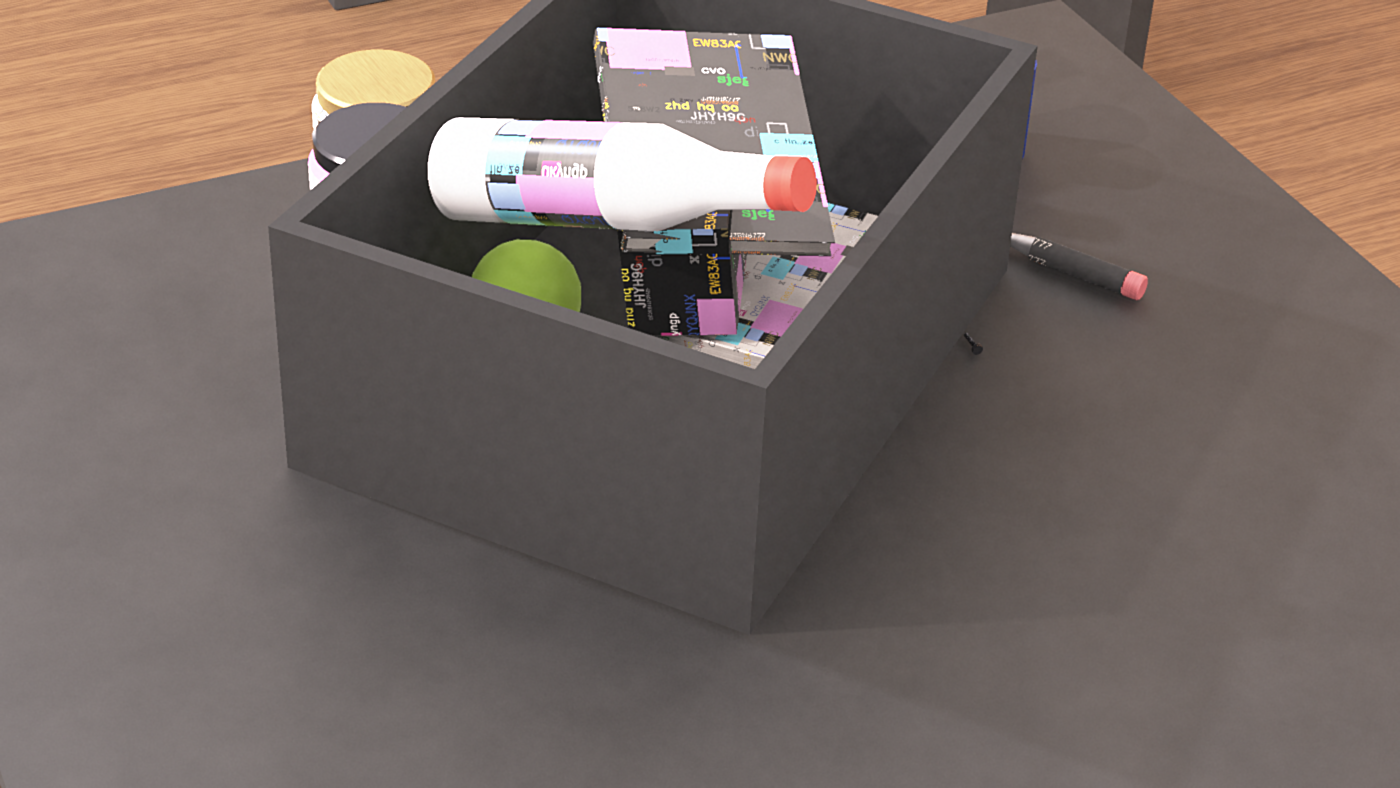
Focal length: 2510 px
How much greater is the camera distance to the marker located at column 1081, row 265 than to the bottle located at column 602, row 175?
[a] 0.26 m
[b] 0.13 m
Answer: a
The spot at pixel column 758, row 560 vs the spot at pixel column 909, row 127: is the first one nearer the camera?
[a] Yes
[b] No
Answer: a
Determine whether the spot at pixel column 1114, row 484 is located at a distance greater than 3 m from the camera.
[a] No
[b] Yes
Answer: a
Estimate the real-world distance between the marker located at column 1081, row 265 and the bottle located at column 602, row 175.
[a] 0.40 m
[b] 0.26 m
[c] 0.17 m
Answer: a
